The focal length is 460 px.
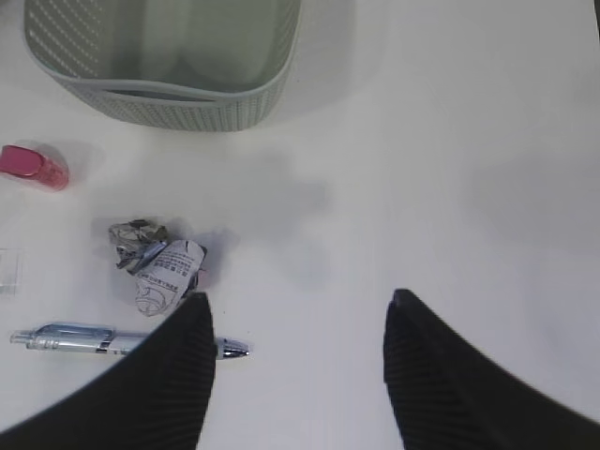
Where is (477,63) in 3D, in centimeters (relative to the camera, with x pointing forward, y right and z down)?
(37.2, 14.1, -11.6)

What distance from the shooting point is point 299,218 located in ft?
1.091

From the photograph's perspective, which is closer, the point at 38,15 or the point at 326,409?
the point at 38,15

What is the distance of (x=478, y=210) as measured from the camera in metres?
0.346

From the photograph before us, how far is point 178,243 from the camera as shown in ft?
0.995

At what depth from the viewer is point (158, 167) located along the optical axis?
0.331 m

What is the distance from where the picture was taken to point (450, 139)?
1.168ft

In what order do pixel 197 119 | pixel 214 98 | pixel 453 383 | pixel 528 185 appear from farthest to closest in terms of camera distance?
pixel 528 185 > pixel 197 119 > pixel 214 98 > pixel 453 383

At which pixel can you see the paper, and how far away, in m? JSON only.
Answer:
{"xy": [155, 262], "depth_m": 0.295}

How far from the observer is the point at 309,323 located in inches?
12.49

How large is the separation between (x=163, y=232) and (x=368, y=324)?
15.4 cm

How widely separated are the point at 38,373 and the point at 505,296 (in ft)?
1.048

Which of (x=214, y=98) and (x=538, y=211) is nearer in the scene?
(x=214, y=98)

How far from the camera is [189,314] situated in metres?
0.102

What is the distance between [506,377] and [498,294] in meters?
0.278

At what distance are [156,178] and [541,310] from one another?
0.292m

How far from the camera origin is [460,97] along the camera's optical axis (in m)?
0.364

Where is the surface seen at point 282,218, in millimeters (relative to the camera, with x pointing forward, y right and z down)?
(331, -14, 8)
